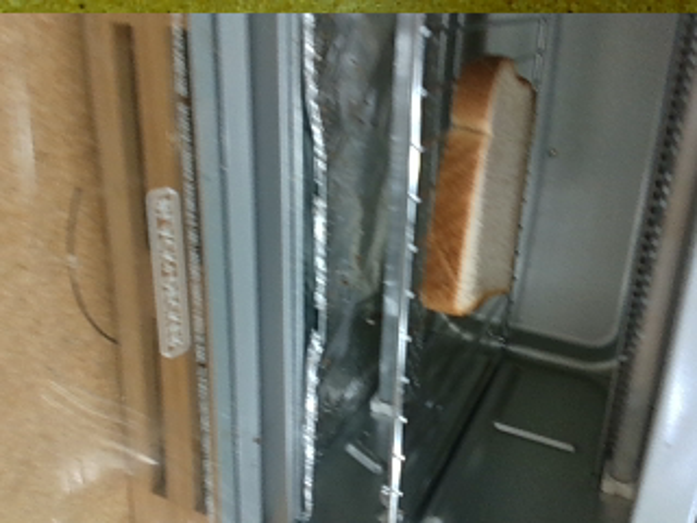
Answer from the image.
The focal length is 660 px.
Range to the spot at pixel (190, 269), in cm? 23.5 cm
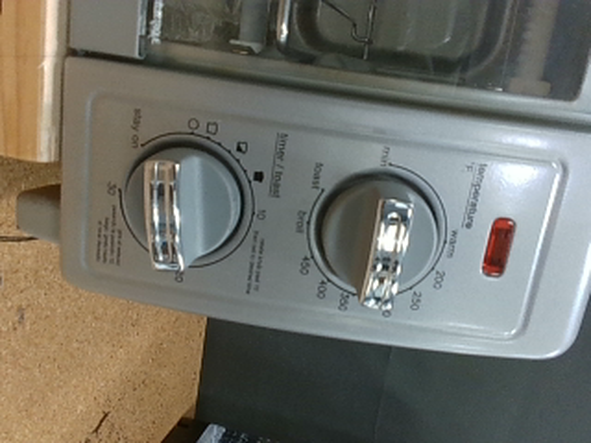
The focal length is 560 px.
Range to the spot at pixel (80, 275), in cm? 19.1 cm
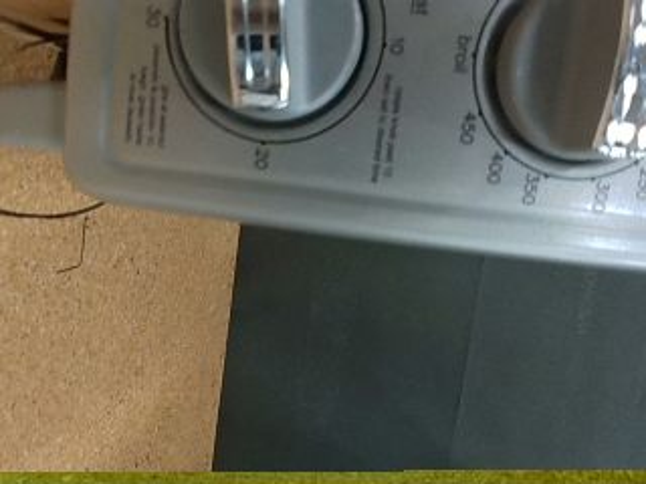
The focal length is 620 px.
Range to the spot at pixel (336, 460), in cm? 50.8 cm
